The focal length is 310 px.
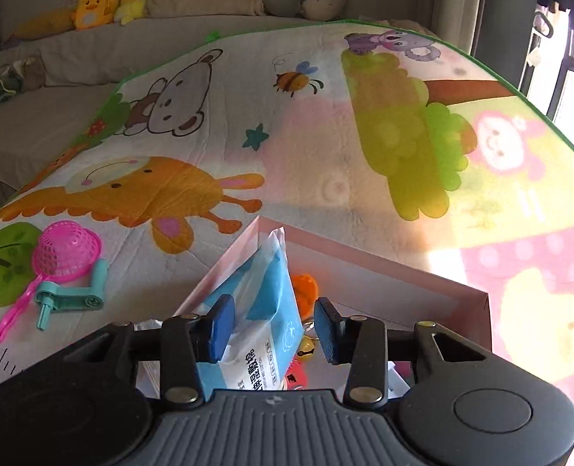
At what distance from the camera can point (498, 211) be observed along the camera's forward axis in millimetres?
296

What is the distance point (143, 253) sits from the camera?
288 mm

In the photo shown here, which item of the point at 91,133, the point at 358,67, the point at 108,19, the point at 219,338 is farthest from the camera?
the point at 108,19

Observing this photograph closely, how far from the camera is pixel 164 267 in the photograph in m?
0.28

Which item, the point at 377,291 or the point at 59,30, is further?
the point at 59,30

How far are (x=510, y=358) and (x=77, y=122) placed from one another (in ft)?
3.45

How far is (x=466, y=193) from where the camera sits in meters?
0.32

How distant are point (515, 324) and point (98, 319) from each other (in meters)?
0.38

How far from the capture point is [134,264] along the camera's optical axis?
0.28 m

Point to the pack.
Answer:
(266, 307)

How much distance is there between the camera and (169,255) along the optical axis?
0.956 ft

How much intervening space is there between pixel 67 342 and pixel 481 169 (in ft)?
1.51

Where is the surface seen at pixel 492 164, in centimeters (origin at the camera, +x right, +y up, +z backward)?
(24.8, 8.1, -31.0)

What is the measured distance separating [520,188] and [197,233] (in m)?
0.38

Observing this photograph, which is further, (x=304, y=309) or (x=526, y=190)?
(x=526, y=190)

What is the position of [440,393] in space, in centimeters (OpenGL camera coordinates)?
(3.4, -3.5, -5.5)

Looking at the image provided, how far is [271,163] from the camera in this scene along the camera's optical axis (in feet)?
1.42

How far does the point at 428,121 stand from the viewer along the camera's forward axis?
0.34m
